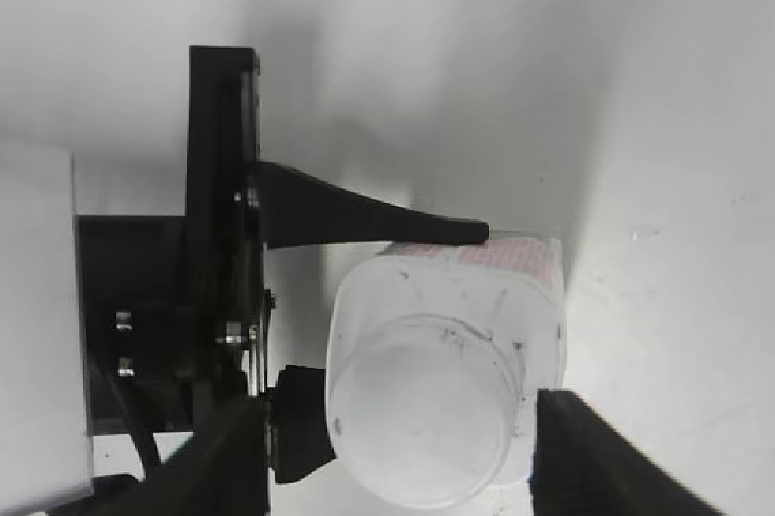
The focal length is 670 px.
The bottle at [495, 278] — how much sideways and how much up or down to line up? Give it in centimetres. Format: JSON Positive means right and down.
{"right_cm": 2.4, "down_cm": -1.1}
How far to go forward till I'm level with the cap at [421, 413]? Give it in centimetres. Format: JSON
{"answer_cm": 1.9}
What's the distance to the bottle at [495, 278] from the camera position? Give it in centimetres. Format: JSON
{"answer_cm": 16.4}
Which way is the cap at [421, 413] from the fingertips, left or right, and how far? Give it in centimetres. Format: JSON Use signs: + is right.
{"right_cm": 0.5}
